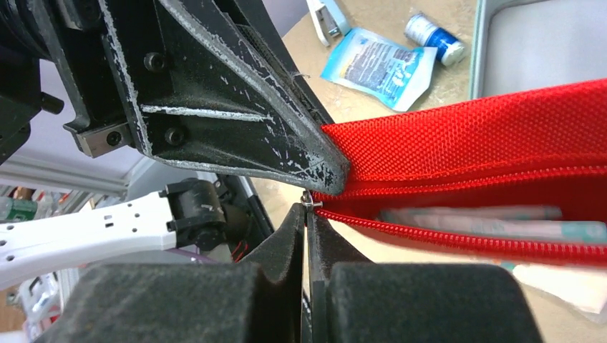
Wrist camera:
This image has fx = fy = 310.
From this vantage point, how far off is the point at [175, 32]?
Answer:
0.107 m.
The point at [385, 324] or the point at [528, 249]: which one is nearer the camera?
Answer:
The point at [385, 324].
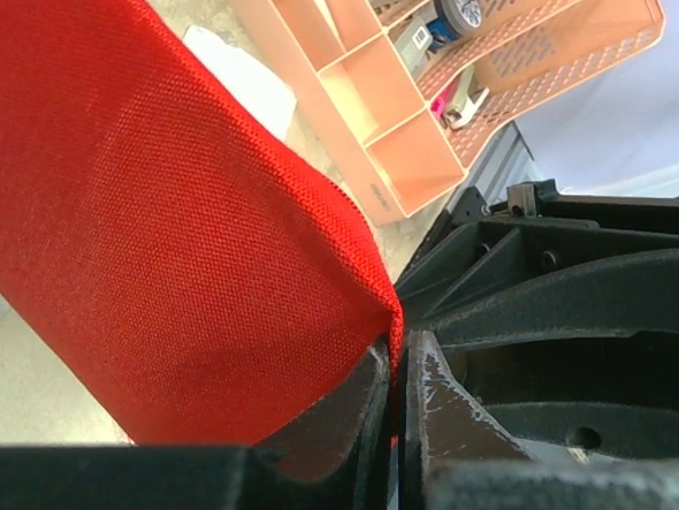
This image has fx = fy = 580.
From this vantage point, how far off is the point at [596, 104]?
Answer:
0.773 m.
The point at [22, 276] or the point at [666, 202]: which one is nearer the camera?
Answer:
The point at [666, 202].
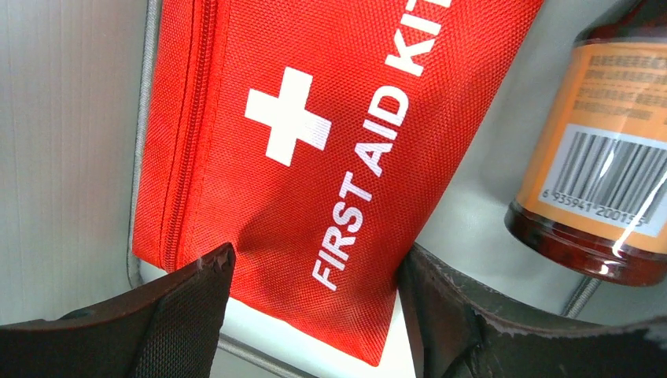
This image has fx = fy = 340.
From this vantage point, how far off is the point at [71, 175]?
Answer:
0.132 m.
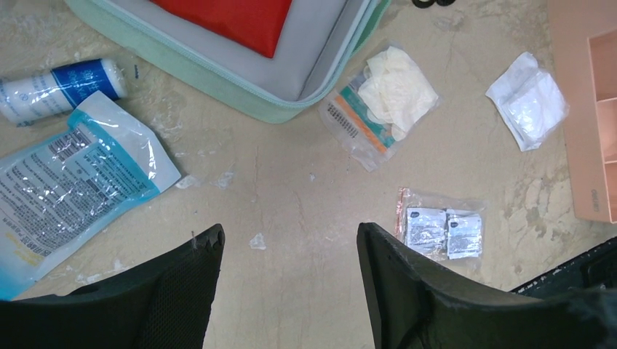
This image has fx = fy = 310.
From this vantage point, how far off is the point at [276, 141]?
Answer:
0.312 m.
